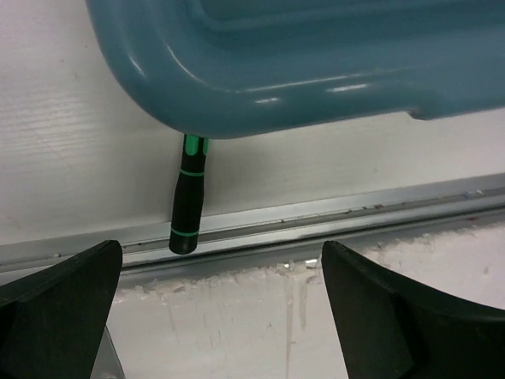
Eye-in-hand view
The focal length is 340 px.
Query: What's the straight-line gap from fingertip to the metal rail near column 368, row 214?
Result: approx. 0.125 metres
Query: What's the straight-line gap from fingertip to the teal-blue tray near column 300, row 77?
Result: approx. 0.085 metres
